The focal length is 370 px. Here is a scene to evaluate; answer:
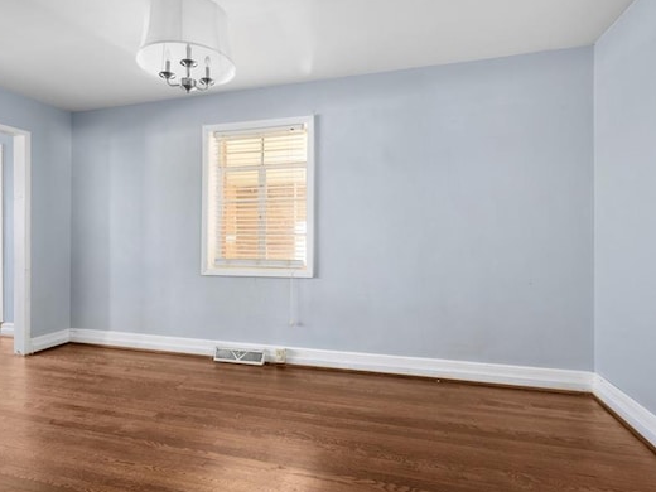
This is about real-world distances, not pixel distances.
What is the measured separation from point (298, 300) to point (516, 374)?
1.90m

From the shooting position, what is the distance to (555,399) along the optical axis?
112 inches

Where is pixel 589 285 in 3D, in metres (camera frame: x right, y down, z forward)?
(1.96, 0.30, 2.93)

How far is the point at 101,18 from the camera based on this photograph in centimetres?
238

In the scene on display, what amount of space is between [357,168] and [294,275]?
45.0 inches

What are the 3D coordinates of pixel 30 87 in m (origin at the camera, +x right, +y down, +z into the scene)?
(-2.91, -1.55, 3.46)

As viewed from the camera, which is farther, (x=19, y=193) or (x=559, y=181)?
(x=19, y=193)

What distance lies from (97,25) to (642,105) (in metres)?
3.52

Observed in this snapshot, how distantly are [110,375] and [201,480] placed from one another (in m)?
1.88

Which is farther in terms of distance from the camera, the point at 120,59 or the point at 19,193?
the point at 19,193

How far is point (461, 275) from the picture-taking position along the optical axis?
3159 mm

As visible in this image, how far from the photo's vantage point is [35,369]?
10.7ft

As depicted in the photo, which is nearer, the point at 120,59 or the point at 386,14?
the point at 386,14

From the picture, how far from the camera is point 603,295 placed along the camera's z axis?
2785 mm

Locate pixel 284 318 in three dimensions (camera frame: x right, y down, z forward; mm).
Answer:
(-424, 692, 3538)

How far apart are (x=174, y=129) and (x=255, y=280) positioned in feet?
5.98

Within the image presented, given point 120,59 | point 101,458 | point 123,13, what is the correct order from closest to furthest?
point 101,458 → point 123,13 → point 120,59

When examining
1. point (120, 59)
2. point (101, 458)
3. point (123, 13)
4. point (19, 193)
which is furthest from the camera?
point (19, 193)

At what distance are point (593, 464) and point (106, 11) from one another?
152 inches

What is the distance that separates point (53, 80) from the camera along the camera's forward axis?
3303mm

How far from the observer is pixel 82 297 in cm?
411

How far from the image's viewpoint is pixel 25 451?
1951mm

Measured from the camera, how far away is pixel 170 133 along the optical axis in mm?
3831
